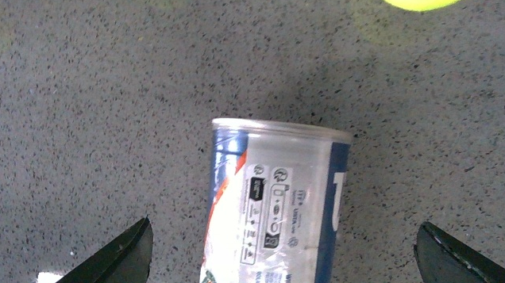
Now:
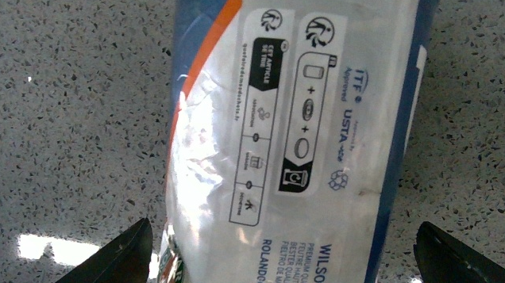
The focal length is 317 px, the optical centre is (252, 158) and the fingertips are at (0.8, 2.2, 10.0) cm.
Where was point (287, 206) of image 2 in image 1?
[268, 255]
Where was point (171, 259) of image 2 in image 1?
out of view
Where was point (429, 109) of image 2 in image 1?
[369, 188]
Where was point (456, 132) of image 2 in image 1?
[388, 202]
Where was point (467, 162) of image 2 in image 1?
[396, 221]
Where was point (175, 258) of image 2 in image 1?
[211, 282]
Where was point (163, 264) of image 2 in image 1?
out of view
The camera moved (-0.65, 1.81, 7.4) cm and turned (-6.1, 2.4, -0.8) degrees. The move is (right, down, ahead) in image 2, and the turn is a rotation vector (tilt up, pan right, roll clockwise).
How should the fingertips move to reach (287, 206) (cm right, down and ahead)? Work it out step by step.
Same point in image 1: (268, 255)
Lens distortion: small
Without the rotation = (268, 255) rotated by (6.1, -2.4, 0.8) degrees = (253, 219)
Disparity in x = 253 - 287 = -34 px
Pixels from centre = 253 - 252 = 1 px
Depth = (focal length × move right - pixels from centre × move ahead) / disparity = (317 × (-0.65) - 1 × 7.4) / (-34) = (-206.05 - 7.4) / (-34) = -213.45 / (-34) = 6.3 cm
Right of the camera = (x - centre x) × depth / focal length = (287 - 252) × 6.3 / 317 = 0.7 cm
Down from the camera = (y - centre y) × depth / focal length = (206 - 158) × 6.3 / 317 = 1.0 cm
From the fingertips = (right, down, depth) - fingertips = (0.7, 1.0, 6.3) - (0.8, 2.2, 10.0) = (-0.1, -1.2, -3.7) cm
Would the fingertips close on that exact spot? no
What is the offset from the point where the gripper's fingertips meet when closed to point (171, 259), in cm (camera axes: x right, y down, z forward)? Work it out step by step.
Same point in image 1: out of view, so can't triangulate
Estimated depth ≈ 8.4 cm
Right of the camera = (x - centre x) × depth / focal length = (171 - 252) × 8.4 / 317 = -2.1 cm
Down from the camera = (y - centre y) × depth / focal length = (259 - 158) × 8.4 / 317 = 2.7 cm
From the fingertips = (right, down, depth) - fingertips = (-2.1, 2.7, 8.4) - (0.8, 2.2, 10.0) = (-2.9, 0.5, -1.6) cm
Would the fingertips close on that exact spot? maybe
